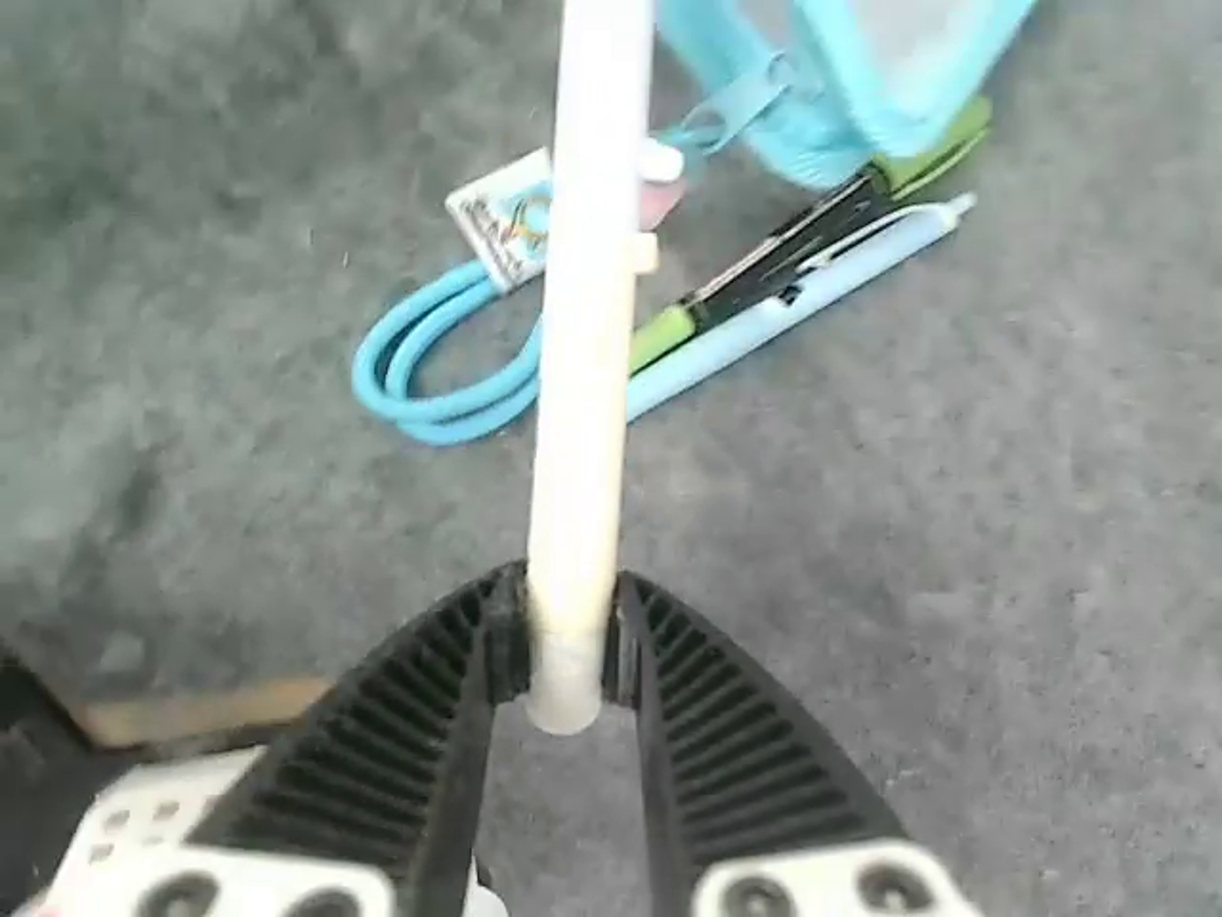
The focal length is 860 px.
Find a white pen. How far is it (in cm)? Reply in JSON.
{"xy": [592, 287], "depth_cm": 11.6}
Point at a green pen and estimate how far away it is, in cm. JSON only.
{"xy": [802, 230], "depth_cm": 24.7}
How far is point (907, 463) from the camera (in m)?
0.267
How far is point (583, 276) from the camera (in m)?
0.116
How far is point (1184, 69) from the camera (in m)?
0.288
